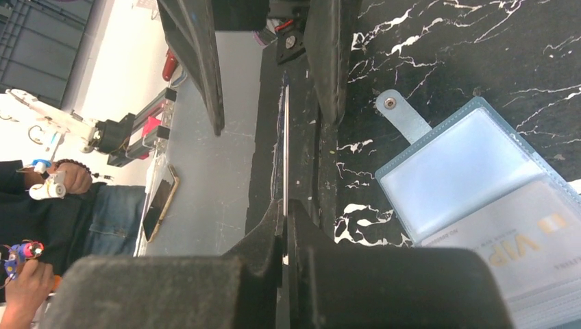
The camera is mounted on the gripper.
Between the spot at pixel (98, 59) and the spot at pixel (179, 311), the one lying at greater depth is the spot at pixel (98, 59).
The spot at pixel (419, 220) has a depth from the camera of 23.1 cm.
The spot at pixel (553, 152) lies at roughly 19.0 cm from the camera.
